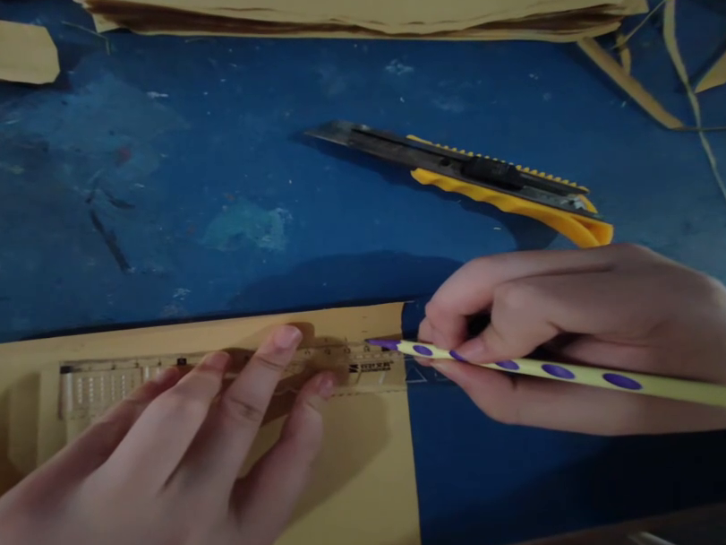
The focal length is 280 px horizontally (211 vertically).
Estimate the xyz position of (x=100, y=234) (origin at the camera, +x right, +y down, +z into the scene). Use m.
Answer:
(-0.125, -0.024, 0.112)

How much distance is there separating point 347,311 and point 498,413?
0.248 ft

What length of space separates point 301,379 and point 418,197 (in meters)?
0.139

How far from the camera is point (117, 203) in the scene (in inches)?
4.50

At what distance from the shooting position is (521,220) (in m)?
0.181

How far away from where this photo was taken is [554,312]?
3.86 inches

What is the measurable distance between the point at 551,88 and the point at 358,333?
216mm

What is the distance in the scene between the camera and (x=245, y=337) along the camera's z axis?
132mm

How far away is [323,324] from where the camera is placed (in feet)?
0.475

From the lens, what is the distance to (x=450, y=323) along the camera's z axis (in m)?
0.124

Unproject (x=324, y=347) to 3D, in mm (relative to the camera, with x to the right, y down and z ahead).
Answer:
(-21, 50, 145)

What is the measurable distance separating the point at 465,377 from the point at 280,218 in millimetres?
122

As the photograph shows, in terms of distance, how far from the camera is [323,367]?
14.5 cm

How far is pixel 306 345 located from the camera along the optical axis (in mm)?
142

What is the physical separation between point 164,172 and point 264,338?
119 mm

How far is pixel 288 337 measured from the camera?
0.132 m

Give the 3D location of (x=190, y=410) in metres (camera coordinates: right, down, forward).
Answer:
(-0.055, 0.058, 0.084)
